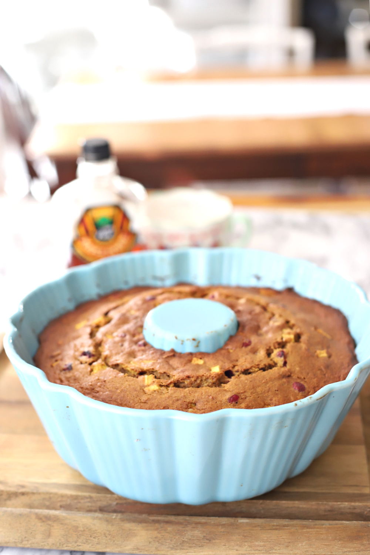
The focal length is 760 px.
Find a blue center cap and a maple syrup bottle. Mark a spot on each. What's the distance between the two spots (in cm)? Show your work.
Blue center cap: pixel (190, 326), depth ≈ 65.3 cm
Maple syrup bottle: pixel (98, 206), depth ≈ 84.0 cm
Gap across the image ≈ 15.6 cm
Depth gap = 84.0 - 65.3 = 18.7 cm
Straight-line distance = √(gap across the image² + depth gap²) = √(15.6² + 18.7²) = 24.4 cm
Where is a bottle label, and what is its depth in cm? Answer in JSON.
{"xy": [103, 234], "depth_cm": 84.9}
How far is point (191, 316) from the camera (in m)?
0.665
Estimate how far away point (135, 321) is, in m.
0.687
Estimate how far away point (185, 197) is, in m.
0.921
